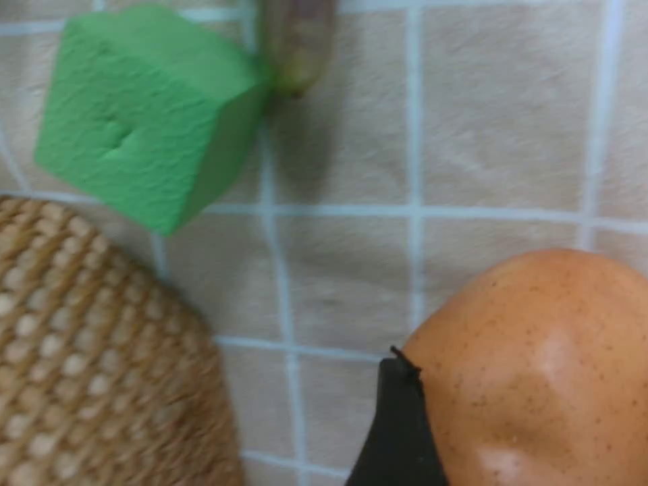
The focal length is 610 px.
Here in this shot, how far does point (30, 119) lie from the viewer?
176 mm

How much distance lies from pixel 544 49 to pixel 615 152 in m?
0.027

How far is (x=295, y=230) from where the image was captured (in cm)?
16.6

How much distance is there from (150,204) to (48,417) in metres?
0.056

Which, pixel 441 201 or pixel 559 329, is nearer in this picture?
pixel 559 329

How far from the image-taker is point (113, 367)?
159 millimetres

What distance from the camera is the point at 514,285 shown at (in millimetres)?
117

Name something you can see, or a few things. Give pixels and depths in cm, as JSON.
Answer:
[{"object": "rough green foam cube", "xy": [140, 114], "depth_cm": 12.4}]

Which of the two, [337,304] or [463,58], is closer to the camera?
[463,58]

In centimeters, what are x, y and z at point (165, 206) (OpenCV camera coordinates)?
(-3.4, -0.8, 13.2)

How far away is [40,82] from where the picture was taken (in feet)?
0.554

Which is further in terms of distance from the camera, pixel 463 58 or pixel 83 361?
pixel 83 361

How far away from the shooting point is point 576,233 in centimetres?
14.2

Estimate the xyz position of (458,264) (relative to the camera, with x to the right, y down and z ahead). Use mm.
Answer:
(34, 5, 155)

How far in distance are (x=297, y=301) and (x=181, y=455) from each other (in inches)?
2.15

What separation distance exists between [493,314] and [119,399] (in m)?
0.098

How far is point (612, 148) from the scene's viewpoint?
5.16 inches

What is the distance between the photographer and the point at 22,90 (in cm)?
17.2
